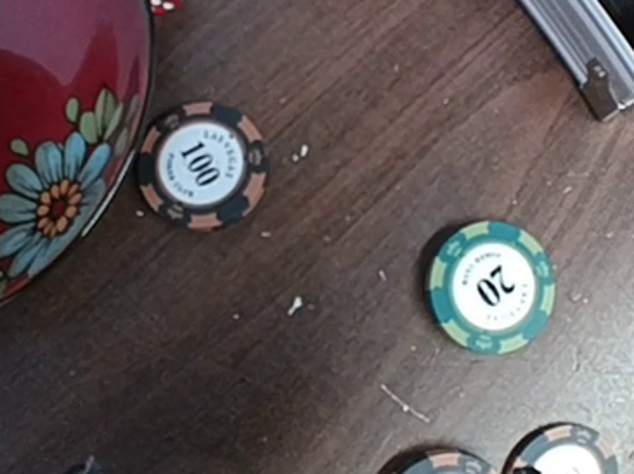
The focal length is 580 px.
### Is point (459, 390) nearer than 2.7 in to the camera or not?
No.

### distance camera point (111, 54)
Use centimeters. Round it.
17 cm.

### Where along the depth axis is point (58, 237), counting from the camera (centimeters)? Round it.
16 cm.

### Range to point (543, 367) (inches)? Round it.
7 in.

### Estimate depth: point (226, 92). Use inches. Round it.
7 in.

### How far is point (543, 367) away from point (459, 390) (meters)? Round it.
0.03 m.

